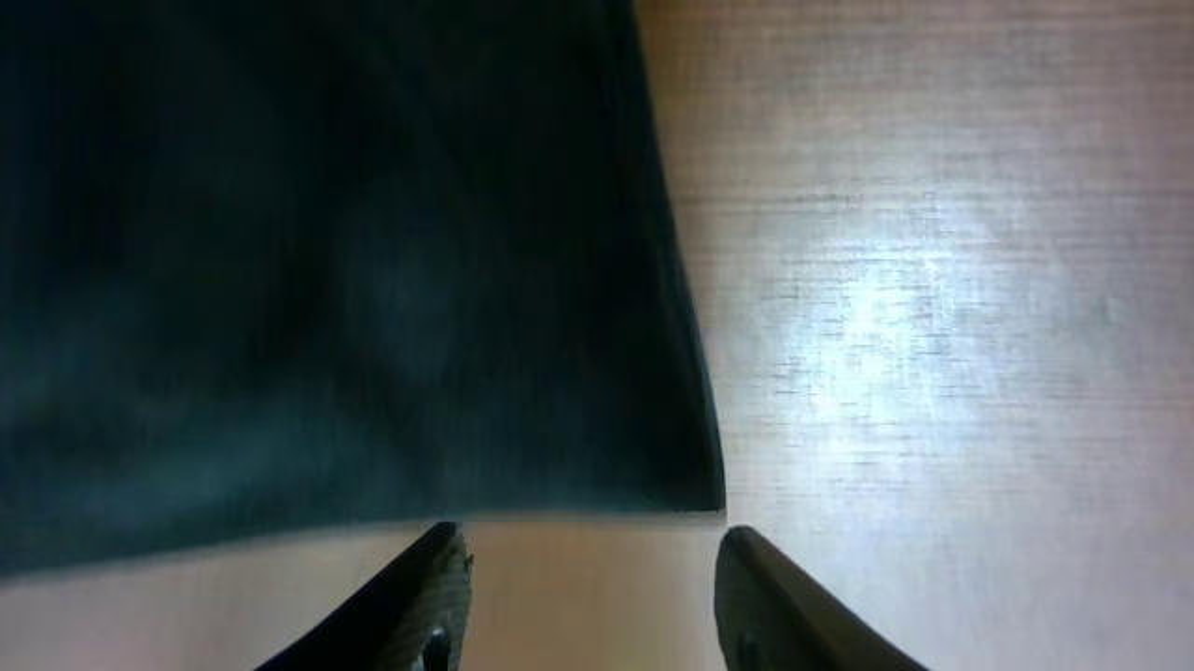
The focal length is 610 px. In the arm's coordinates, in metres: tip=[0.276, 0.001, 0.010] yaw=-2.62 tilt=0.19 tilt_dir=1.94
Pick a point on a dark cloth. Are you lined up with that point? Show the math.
Dark cloth: pixel (346, 308)
Spot straight below the gripper: (594, 469)
Gap right in the picture: about -0.038 m
Gap up in the picture: about 0.034 m
Picture right, in the arm's axes = (cos(yaw), sin(yaw)) = (cos(-2.62), sin(-2.62)) = (-0.867, -0.498)
Picture up, in the arm's axes = (-sin(yaw), cos(yaw)) = (0.498, -0.867)
Move = gap right * picture right + gap up * picture up = -0.038 * (-0.867, -0.498) + 0.034 * (0.498, -0.867) = (0.050, -0.011) m
Target = tip + move = (0.276, 0.001) + (0.050, -0.011) = (0.326, -0.010) m
Length of the move = sqrt(0.050^2 + (-0.011)^2) = 0.051 m
Lined up (within 0.02 m)? 0.051 >= 0.02, so no
